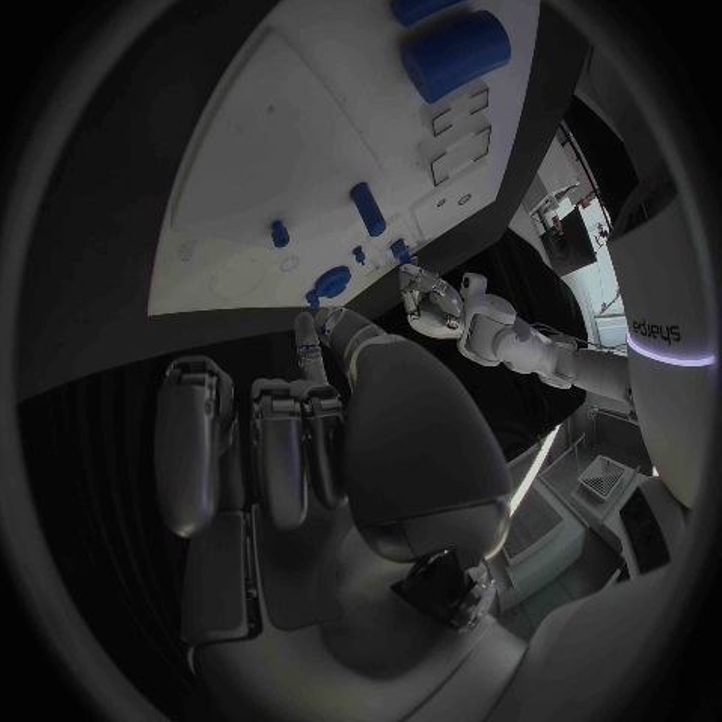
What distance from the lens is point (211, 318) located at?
0.215 metres

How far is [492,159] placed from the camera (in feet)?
0.590

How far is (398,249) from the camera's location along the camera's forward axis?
11.29 inches

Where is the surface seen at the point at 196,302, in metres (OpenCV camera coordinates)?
(-0.176, -0.051, 0.172)

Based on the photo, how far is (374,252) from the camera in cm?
29.9

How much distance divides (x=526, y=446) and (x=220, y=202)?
6.271 ft

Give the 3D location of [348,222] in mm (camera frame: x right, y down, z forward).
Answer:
(-12, -113, 189)

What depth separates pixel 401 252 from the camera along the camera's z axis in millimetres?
289

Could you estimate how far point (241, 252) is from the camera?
0.515 ft

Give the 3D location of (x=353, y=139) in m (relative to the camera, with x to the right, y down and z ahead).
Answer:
(-0.004, -0.120, 0.106)

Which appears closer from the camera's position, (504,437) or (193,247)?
(193,247)

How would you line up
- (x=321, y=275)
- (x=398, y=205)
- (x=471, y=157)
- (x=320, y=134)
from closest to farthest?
(x=320, y=134) → (x=471, y=157) → (x=398, y=205) → (x=321, y=275)

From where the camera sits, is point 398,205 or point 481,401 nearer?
point 398,205

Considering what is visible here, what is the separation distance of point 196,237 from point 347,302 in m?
0.367

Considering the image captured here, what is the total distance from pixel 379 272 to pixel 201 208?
337 millimetres

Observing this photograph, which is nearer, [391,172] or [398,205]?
[391,172]

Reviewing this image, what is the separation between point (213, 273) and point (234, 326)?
125 mm

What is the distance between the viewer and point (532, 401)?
1189mm

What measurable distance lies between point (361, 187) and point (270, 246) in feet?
0.292

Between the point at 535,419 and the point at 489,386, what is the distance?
0.594m

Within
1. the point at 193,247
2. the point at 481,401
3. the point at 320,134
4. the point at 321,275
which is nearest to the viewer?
the point at 320,134

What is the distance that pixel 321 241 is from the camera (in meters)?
0.209

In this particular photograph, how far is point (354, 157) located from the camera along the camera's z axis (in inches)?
4.73
